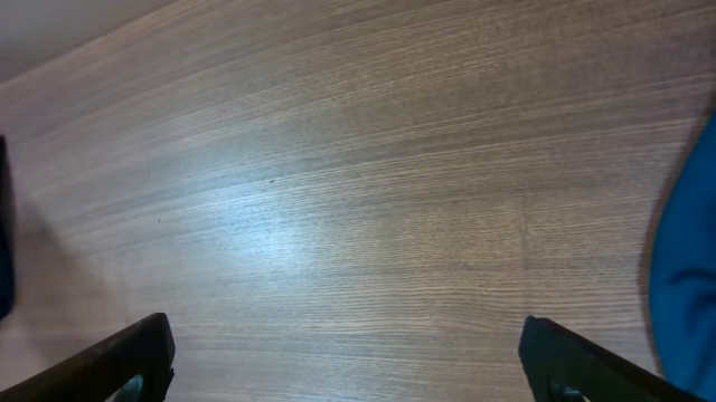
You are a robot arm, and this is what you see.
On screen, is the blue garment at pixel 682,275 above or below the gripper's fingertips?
above
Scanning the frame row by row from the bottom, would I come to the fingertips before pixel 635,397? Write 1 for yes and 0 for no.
0
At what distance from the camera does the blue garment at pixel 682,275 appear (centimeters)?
23.3 centimeters
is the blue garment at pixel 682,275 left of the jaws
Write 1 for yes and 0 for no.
0
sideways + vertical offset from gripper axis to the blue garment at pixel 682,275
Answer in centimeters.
right: 21.2 centimeters, down: 7.0 centimeters
